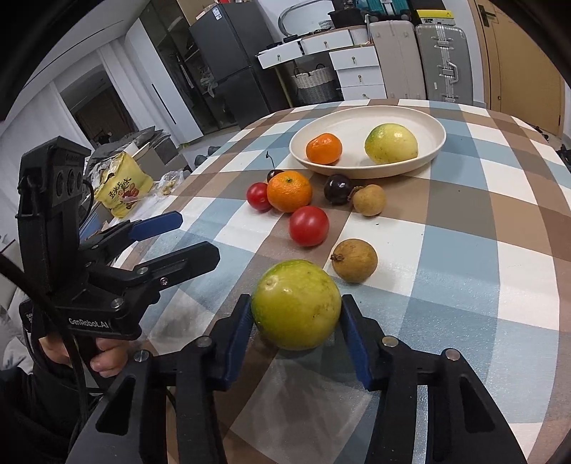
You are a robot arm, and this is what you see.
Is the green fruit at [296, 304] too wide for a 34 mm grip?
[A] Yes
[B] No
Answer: A
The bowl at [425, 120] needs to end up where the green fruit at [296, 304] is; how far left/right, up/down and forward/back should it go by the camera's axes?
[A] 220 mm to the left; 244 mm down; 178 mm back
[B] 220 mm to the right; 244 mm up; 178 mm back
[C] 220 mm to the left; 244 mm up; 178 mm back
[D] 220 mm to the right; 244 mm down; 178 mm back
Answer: A
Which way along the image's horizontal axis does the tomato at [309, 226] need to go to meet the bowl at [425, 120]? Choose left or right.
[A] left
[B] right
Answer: B
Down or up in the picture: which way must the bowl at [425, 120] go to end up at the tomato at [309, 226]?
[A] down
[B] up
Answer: A
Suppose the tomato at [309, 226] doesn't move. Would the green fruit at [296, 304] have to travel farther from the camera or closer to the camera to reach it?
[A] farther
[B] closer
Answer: A
